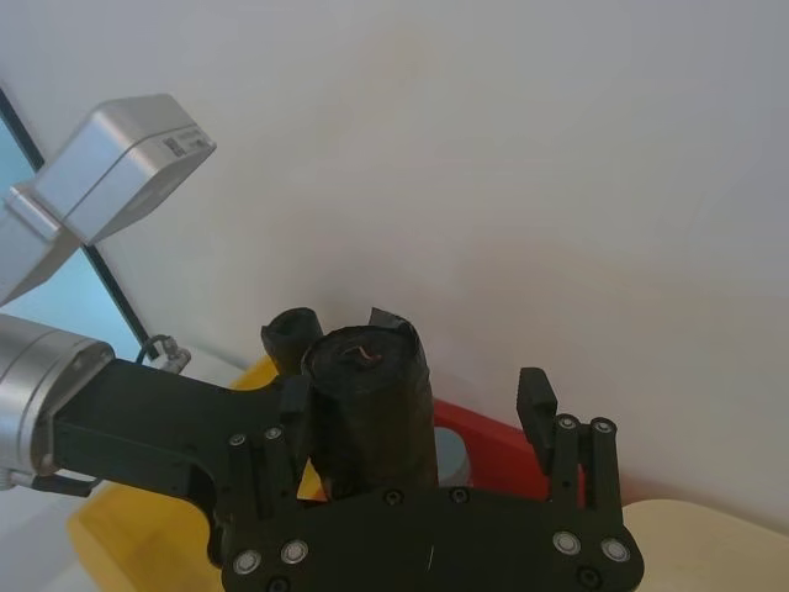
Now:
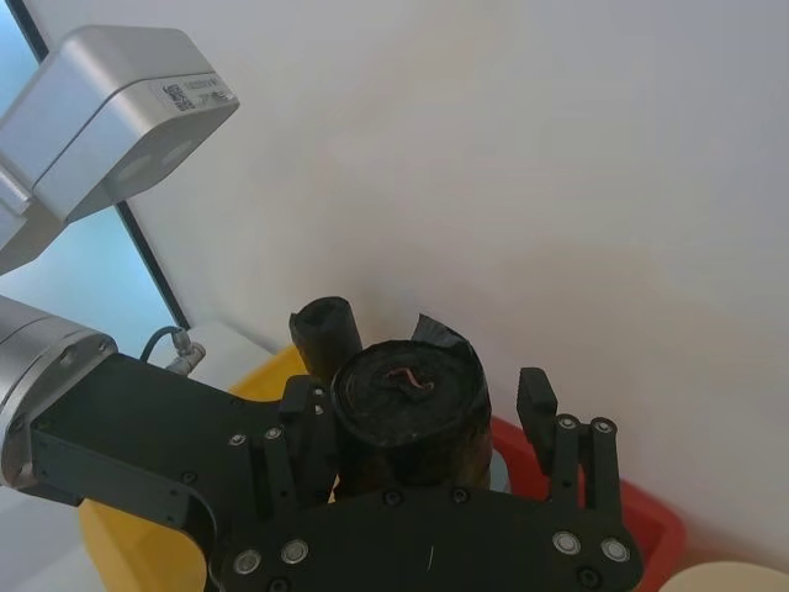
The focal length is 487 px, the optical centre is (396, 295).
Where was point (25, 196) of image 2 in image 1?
[56, 227]
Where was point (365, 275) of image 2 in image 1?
[327, 286]
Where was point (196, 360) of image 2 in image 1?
[184, 363]
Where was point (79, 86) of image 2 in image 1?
[103, 144]
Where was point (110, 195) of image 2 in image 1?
[122, 221]
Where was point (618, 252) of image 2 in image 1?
[536, 245]
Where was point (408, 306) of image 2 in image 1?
[364, 307]
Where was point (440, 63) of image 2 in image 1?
[378, 97]
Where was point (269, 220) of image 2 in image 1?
[233, 242]
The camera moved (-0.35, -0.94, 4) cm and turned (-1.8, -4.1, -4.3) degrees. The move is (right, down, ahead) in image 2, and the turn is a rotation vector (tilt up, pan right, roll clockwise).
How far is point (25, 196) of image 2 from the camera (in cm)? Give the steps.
Same point in image 1: (56, 227)
Lens distortion: small
Without the rotation = (56, 227) rotated by (1.8, 4.1, 4.3) degrees = (110, 192)
Disparity in x = 110 − 25 = 85 px
Pixels from centre = 110 − 396 = -286 px
Depth = (focal length × move right − pixels from centre × move ahead) ÷ disparity = (487 × (-0.35) − (-286) × 4) ÷ 85 = (-170.45 − (-1144)) ÷ 85 = 973.55 ÷ 85 = 11.5 cm
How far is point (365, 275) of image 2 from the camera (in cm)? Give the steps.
Same point in image 1: (327, 286)
Lens distortion: small
Without the rotation = (327, 286) rotated by (1.8, 4.1, 4.3) degrees = (364, 267)
Disparity in y = 267 − 275 = -8 px, too small to triangulate
Depth by eye ≈ 39.9 cm
